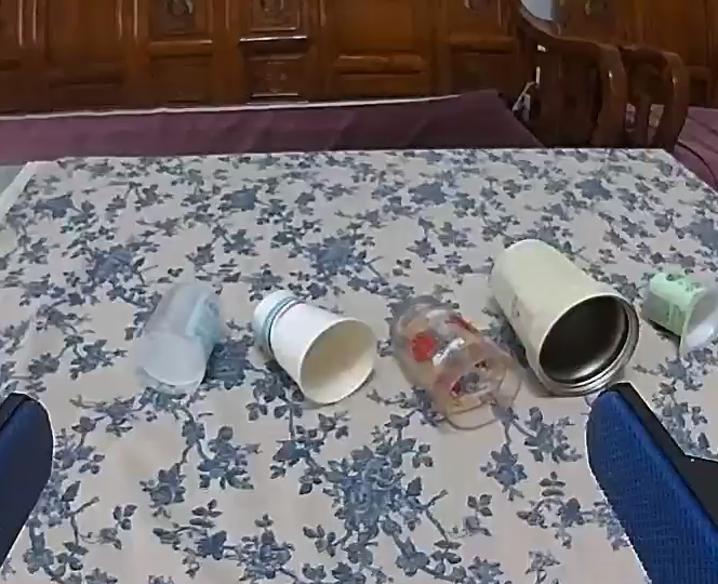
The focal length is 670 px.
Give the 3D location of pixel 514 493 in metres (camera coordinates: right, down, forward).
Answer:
(0.106, 0.139, 0.433)

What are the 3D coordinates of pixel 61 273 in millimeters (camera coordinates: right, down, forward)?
(-304, -14, 633)

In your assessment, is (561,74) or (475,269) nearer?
(475,269)

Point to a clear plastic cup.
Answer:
(181, 339)

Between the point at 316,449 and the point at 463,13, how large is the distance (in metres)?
1.297

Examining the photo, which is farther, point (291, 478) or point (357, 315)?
point (357, 315)

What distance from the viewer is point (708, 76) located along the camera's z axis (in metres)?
1.547

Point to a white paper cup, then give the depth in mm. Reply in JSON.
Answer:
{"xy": [316, 346], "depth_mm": 478}

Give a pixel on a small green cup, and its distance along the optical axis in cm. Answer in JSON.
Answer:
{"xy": [683, 306], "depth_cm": 54.4}

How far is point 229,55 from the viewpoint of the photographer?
1451mm

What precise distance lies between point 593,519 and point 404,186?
0.528m

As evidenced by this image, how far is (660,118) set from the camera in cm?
106.4

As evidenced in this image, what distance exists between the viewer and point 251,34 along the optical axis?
57.05 inches

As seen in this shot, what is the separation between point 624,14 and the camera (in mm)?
1498

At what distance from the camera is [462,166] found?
89.8cm

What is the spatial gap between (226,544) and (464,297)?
0.339 meters

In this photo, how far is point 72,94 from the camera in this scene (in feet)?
4.744

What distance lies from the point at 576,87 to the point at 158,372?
3.148ft

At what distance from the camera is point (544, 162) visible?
3.022ft

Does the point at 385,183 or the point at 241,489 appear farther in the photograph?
the point at 385,183

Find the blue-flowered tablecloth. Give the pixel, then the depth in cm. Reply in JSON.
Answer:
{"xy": [324, 555], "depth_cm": 38.9}
